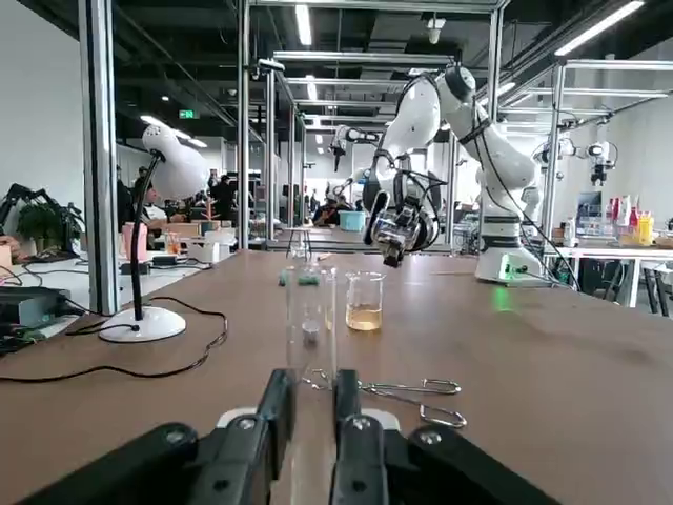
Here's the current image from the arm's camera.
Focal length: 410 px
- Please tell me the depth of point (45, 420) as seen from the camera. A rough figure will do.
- 413 mm.
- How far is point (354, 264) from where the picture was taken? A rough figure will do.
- 1597 mm.
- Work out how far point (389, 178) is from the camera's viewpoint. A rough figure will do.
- 983 mm.
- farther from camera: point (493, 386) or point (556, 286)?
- Point (556, 286).
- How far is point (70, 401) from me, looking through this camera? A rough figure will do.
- 455 mm.
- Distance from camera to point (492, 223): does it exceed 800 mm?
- Yep.
